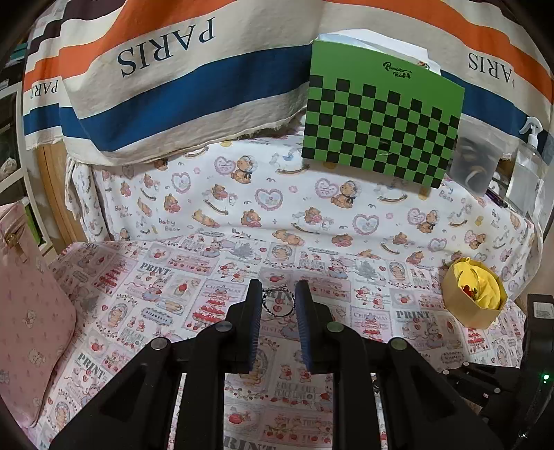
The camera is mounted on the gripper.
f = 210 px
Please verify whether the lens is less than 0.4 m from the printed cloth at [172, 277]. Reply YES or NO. YES.
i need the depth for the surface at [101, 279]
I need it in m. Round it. Roughly 0.23 m.
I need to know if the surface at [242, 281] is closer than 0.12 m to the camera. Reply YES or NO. NO.
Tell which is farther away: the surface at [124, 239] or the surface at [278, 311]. The surface at [124, 239].
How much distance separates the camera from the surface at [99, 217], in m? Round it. Roughly 0.36 m.
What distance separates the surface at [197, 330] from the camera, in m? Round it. Roughly 0.19 m.
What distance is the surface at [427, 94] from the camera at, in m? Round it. Roughly 0.14 m.
